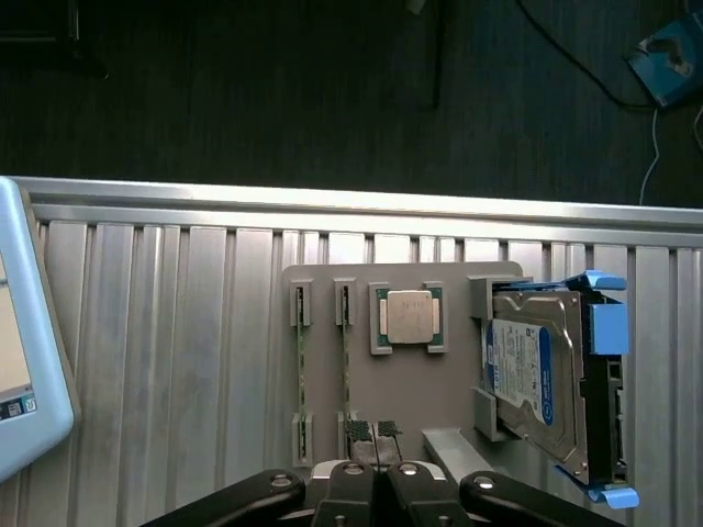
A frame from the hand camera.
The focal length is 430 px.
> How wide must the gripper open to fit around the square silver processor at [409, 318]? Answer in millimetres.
37 mm.
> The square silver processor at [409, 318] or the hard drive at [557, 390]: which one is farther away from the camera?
The square silver processor.
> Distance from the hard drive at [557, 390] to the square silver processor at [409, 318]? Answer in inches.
5.2 in.
